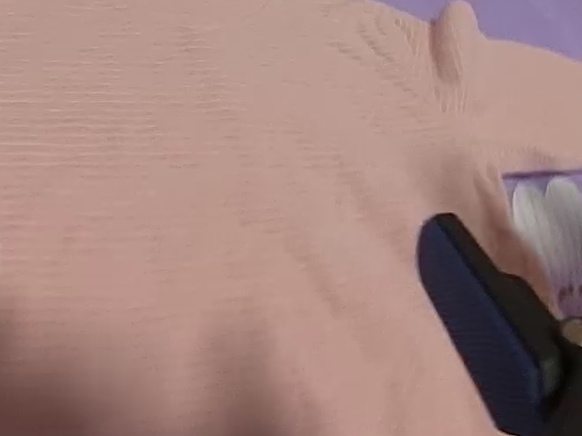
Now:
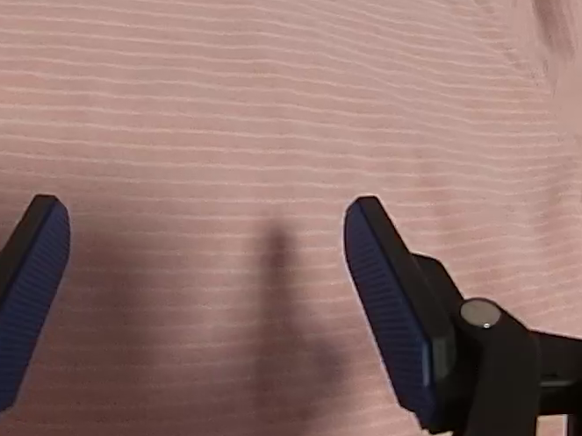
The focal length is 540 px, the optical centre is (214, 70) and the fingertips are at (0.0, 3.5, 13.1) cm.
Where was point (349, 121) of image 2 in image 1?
[294, 151]
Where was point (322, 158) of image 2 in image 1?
[278, 180]
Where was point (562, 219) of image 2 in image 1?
[460, 202]
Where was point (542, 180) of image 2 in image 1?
[440, 174]
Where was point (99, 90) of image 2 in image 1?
[126, 134]
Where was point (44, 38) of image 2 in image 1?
[86, 107]
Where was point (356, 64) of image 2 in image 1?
[293, 111]
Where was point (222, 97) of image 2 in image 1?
[205, 142]
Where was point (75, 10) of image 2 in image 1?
[103, 87]
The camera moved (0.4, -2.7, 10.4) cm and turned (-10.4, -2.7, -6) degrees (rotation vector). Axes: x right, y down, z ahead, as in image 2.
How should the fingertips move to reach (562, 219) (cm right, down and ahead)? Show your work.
In image 1: (460, 202)
Lens distortion: too large to triangulate
Depth by eye ~ 19.4 cm
Right of the camera ~ 15.3 cm
Down from the camera ~ 6.6 cm
Offset = (right, down, depth) - fingertips = (15.3, 6.6, 19.4) - (0.0, 3.5, 13.1) = (15.3, 3.1, 6.3) cm
Is that point where the fingertips would close? no
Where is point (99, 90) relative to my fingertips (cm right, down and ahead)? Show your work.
In image 1: (126, 134)
Lens distortion: small
Without the rotation = (126, 134) rotated by (10.4, 2.7, 6) degrees = (151, 28)
Parallax in y = 28 - 90 = -62 px
Pixels from centre = 28 - 70 = -42 px
Depth = (focal length * move down - pixels from centre * move ahead) / parallax = (540 * (-2.7) - (-42) * 10.4) / (-62) = (-1458 - (-436.8)) / (-62) = -1021.2 / (-62) = 16.5 cm
Right of the camera = (x - centre x) * depth / focal length = (99 - 214) * 16.5 / 540 = -3.5 cm
Down from the camera = (y - centre y) * depth / focal length = (90 - 70) * 16.5 / 540 = 0.6 cm
Offset = (right, down, depth) - fingertips = (-3.5, 0.6, 16.5) - (0.0, 3.5, 13.1) = (-3.5, -2.9, 3.4) cm
Is that point where the fingertips would close? no
